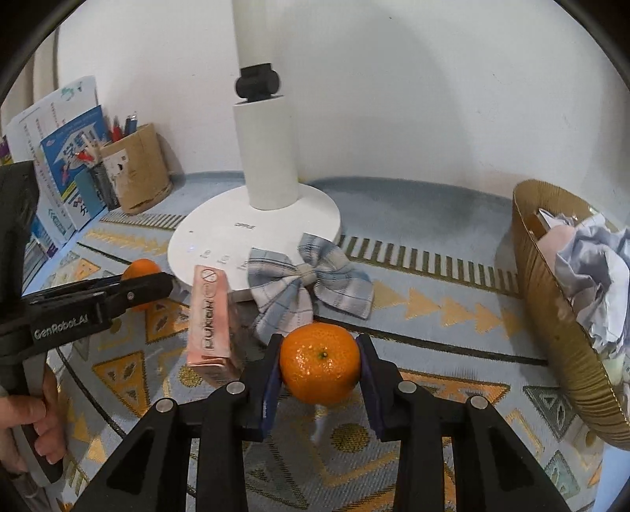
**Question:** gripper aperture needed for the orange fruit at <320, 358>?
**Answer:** 3.4 centimeters.

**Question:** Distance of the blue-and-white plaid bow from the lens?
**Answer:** 14.6 centimeters.

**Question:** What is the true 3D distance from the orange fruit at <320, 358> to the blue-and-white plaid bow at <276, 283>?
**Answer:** 6.5 centimeters.

